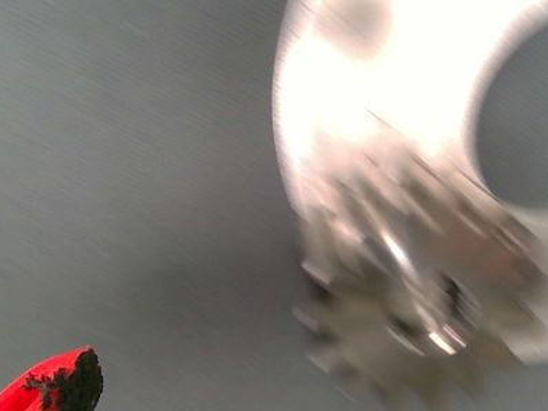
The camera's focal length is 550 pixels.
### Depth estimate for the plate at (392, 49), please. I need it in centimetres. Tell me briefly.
The depth is 12.2 cm.

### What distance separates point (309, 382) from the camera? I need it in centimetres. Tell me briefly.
I'd estimate 15.7 cm.

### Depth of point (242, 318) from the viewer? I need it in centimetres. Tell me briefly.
About 14.9 cm from the camera.

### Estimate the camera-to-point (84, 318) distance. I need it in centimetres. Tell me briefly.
About 14.7 cm.

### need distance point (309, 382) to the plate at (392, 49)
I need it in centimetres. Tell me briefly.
Roughly 9.5 cm.

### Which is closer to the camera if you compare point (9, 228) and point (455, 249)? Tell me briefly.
That's point (455, 249).

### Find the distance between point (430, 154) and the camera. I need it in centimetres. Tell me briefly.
Maybe 13.0 cm.

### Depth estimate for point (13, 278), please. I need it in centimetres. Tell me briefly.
That's 14.3 cm.

